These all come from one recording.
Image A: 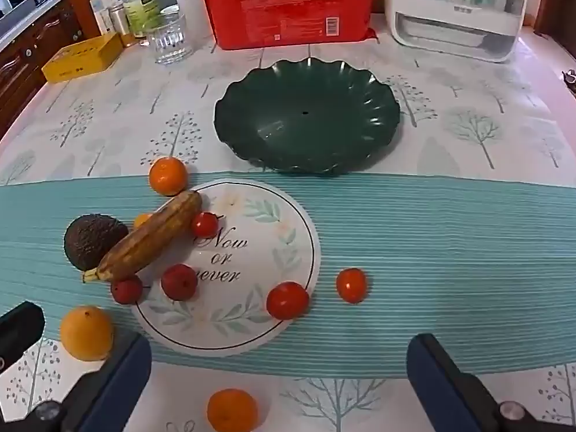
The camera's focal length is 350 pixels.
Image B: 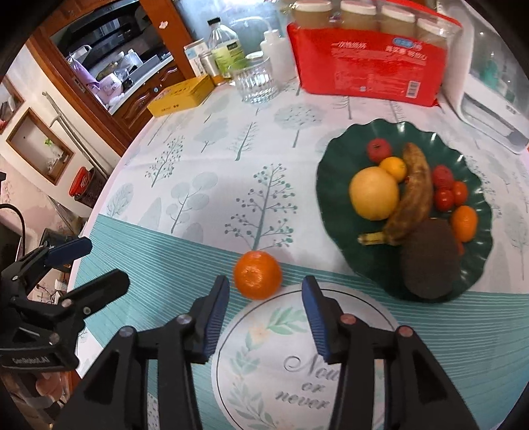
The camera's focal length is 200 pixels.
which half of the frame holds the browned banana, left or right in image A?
Left
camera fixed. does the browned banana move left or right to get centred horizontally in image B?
Left
